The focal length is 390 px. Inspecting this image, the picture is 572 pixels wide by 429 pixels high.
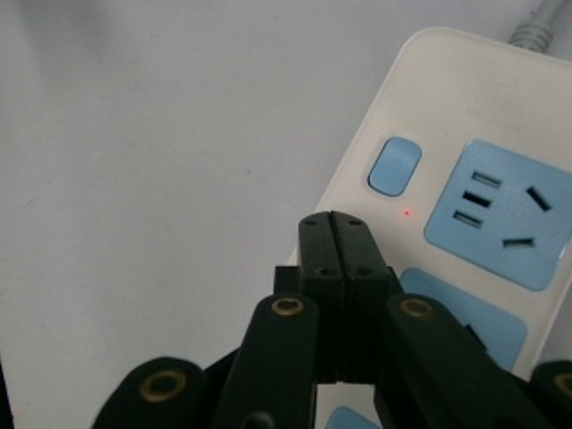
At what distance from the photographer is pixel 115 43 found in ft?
0.639

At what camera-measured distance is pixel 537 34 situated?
125mm

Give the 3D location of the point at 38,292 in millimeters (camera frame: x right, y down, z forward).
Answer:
(-109, 34, 171)

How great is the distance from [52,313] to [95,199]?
0.171ft

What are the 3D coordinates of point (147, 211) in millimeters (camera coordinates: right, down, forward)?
(-59, -1, 167)

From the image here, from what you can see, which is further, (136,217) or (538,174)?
(136,217)

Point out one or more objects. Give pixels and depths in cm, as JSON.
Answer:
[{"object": "small red light", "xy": [404, 213], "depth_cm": 11.3}, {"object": "blue button", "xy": [394, 165], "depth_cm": 11.7}]

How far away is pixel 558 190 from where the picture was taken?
104 mm

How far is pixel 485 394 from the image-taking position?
4.9 centimetres

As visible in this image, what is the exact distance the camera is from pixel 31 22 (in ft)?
0.700

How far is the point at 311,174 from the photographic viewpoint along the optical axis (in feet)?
0.503

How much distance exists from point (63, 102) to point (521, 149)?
0.657ft

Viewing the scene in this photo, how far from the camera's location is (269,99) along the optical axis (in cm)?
16.6

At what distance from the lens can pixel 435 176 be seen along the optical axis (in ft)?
0.372

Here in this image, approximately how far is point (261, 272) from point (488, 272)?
0.257 ft

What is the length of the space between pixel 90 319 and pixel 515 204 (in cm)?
16.2

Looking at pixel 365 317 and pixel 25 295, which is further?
pixel 25 295
